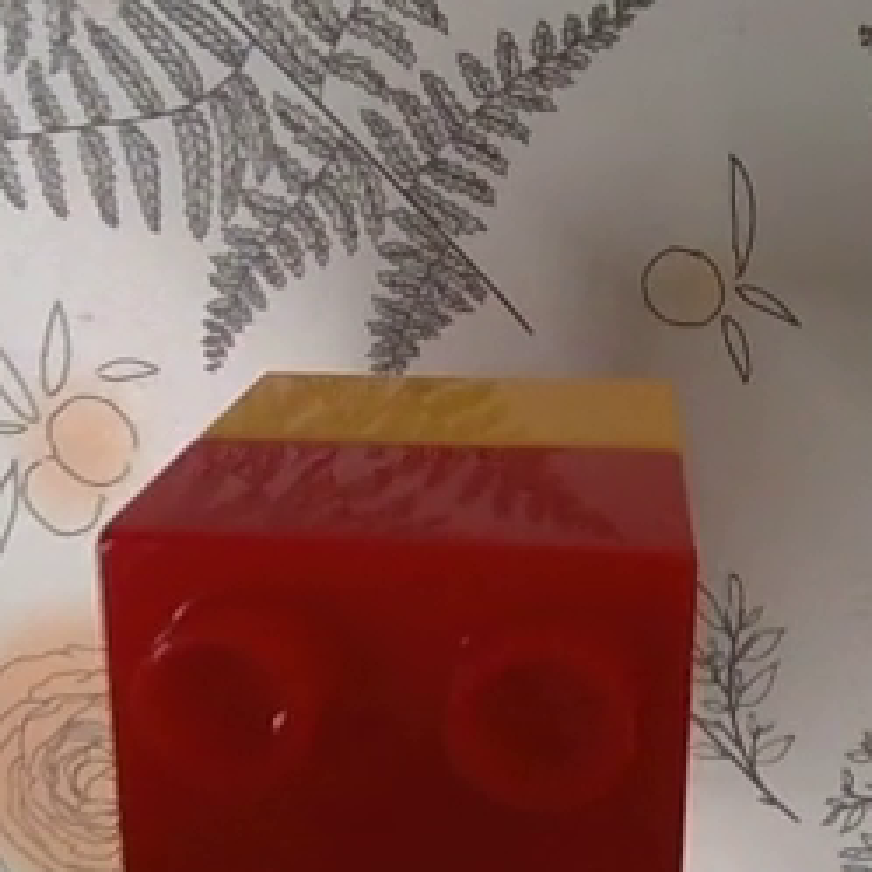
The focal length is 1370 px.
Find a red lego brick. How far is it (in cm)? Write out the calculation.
Location: (411, 828)
Edge pixels: (120, 828), (681, 828)
Size in pixels = 681 − 120 = 561 px
Actual size ≈ 3.5 cm
Depth = focal length × actual size ÷ size in pixels = 1370 × 3.5 ÷ 561 = 8.5 cm
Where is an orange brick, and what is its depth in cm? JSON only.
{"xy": [446, 414], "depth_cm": 10.9}
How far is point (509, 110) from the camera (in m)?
0.137
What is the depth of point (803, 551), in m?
0.145
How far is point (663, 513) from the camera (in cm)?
8.7
